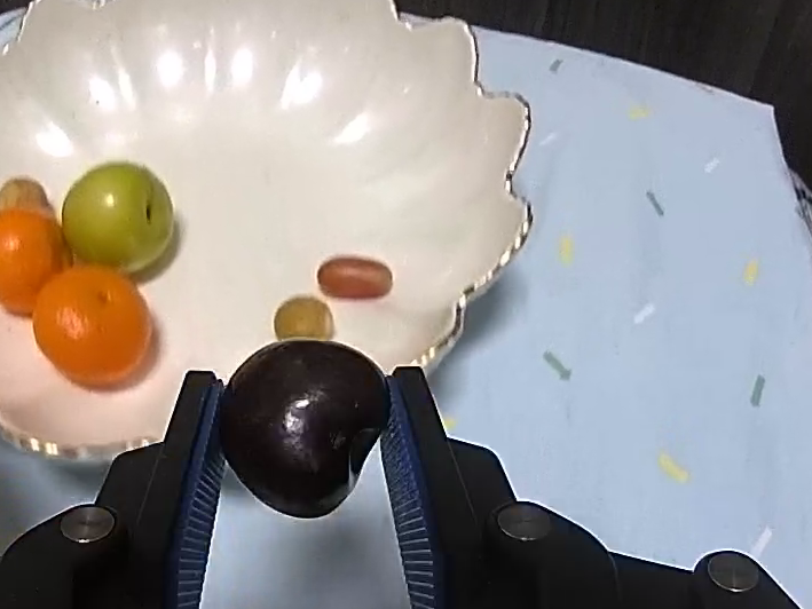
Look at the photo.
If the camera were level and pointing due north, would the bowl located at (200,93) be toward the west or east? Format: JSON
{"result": "west"}

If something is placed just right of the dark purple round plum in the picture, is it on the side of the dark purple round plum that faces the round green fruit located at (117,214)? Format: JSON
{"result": "no"}

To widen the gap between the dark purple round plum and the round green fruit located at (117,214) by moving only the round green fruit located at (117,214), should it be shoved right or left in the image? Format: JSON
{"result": "left"}

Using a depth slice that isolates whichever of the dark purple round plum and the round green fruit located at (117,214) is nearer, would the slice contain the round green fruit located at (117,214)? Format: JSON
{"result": "no"}

